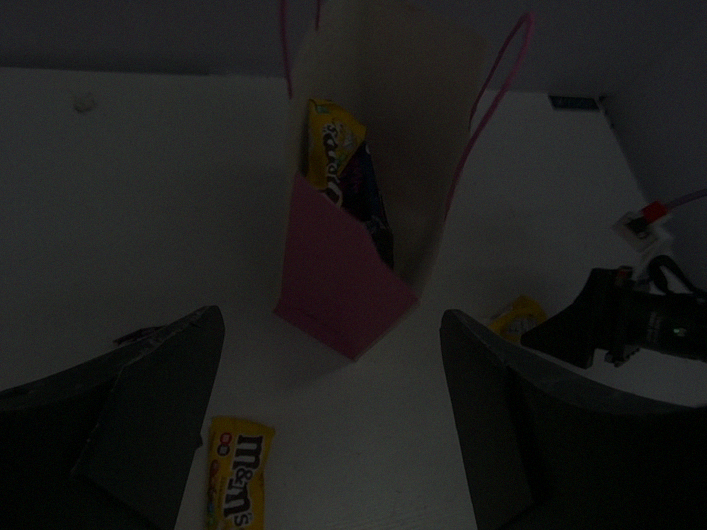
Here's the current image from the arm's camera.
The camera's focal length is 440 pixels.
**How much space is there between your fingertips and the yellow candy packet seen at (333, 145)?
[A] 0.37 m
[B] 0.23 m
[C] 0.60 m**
B

